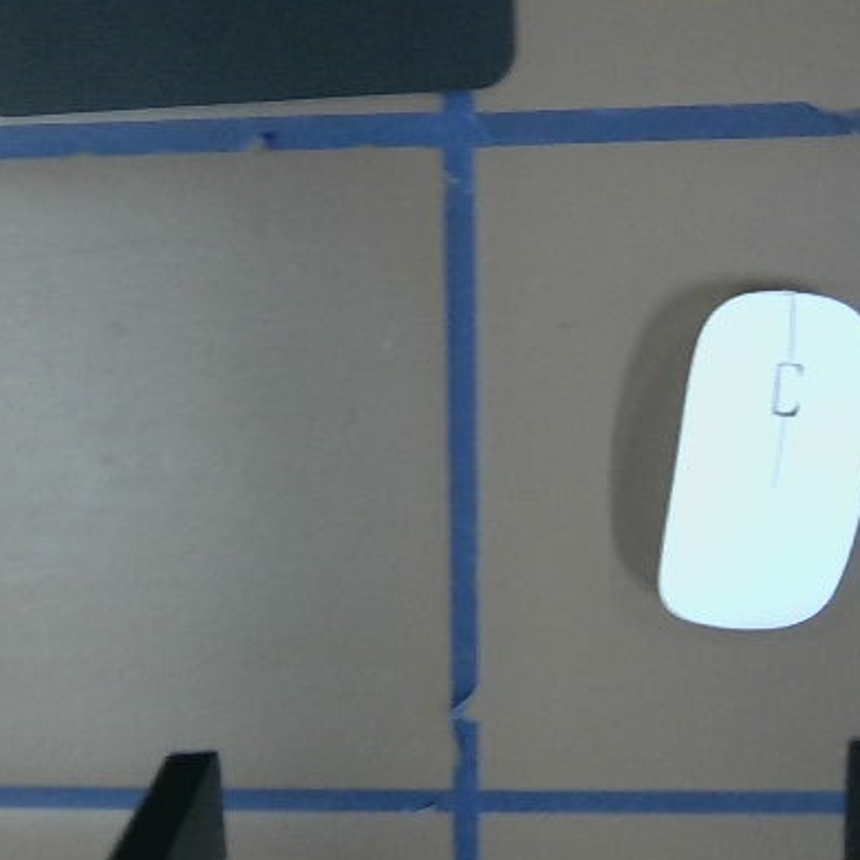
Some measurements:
* **the mouse at column 779, row 426 offset from fingertips:** 8.5 centimeters right / 3.3 centimeters up / 14.9 centimeters forward
